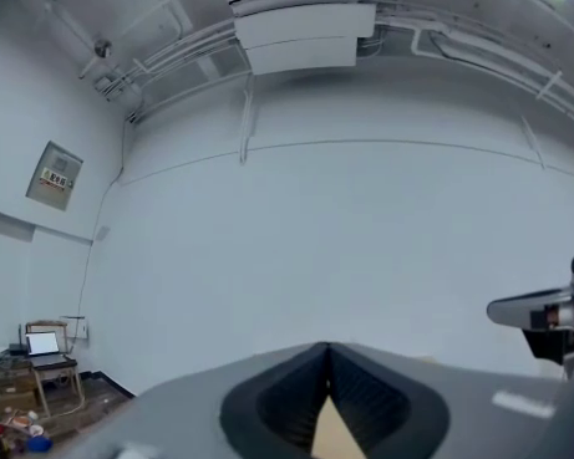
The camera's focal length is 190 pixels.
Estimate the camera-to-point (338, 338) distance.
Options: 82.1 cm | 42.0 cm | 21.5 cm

82.1 cm

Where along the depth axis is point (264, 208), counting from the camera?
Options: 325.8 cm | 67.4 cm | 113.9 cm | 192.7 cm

113.9 cm

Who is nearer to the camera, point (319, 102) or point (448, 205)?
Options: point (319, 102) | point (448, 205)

point (448, 205)

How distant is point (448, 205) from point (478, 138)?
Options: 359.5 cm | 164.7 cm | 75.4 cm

75.4 cm

